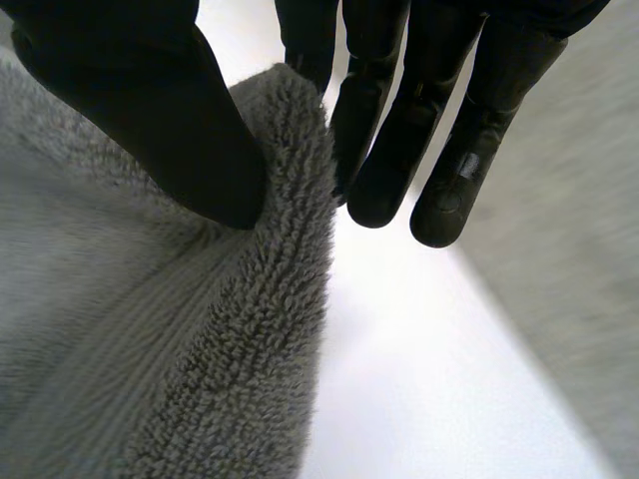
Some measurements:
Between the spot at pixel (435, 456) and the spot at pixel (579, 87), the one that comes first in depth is the spot at pixel (435, 456).
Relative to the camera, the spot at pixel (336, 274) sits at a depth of 399 millimeters.
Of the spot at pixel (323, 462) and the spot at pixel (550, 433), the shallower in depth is the spot at pixel (323, 462).
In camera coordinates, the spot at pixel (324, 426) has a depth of 294 millimeters.
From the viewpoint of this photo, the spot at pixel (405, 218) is 584 millimeters away.
